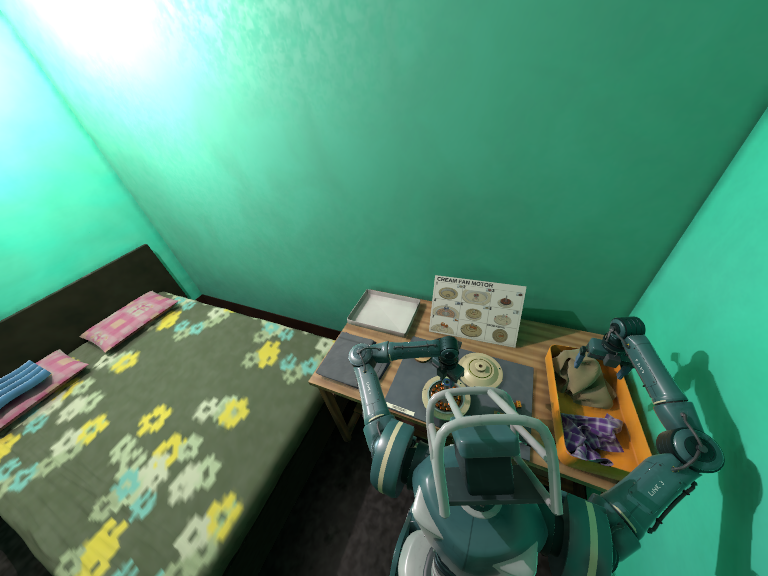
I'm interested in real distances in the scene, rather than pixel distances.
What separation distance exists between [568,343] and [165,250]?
123.92 inches

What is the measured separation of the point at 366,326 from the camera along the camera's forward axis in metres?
1.515

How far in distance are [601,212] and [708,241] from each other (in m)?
0.294

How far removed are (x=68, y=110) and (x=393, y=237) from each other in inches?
92.22

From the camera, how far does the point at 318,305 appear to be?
216.6cm

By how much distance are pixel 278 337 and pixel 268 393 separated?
1.345 ft

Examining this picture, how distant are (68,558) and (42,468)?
0.547m

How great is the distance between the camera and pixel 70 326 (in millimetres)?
1969

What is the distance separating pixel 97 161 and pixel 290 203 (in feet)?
5.341

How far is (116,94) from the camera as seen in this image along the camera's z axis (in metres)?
1.593

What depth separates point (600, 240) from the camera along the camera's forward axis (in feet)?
3.577

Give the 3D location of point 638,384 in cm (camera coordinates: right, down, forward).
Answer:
(98.5, 37.3, 107.0)

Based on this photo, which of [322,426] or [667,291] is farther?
[322,426]

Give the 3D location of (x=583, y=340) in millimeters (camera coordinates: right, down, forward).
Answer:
(956, 251, 1324)

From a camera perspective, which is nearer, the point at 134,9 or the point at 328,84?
the point at 328,84

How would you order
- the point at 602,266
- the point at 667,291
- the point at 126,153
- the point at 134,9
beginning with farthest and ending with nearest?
the point at 126,153 → the point at 134,9 → the point at 602,266 → the point at 667,291

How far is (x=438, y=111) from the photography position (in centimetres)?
102.7

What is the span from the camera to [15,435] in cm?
152.2

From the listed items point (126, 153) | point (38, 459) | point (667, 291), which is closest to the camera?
point (667, 291)

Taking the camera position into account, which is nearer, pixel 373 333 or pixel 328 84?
pixel 328 84

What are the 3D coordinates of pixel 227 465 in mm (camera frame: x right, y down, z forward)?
(-729, 827, 1289)

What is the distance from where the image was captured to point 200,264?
8.174 feet

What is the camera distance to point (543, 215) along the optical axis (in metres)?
1.113
